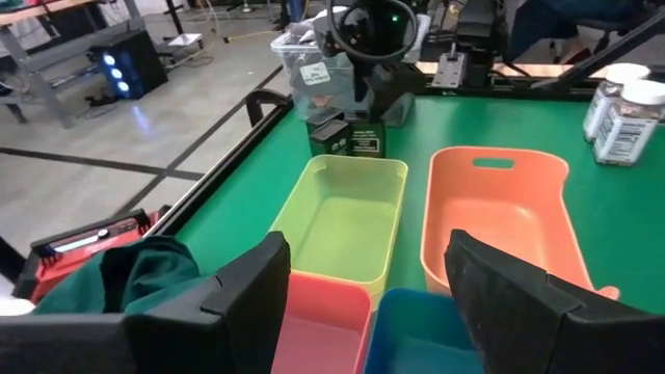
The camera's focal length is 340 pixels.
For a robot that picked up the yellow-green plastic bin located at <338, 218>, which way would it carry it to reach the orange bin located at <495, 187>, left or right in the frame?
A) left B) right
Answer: B) right
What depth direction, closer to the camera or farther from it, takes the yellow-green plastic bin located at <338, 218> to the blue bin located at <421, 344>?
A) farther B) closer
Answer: B) closer
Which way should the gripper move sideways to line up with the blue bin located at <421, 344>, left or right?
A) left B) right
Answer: B) right
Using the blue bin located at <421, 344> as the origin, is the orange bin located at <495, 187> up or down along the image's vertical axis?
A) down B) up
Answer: B) up
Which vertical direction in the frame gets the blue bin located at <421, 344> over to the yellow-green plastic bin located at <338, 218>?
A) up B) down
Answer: A) up
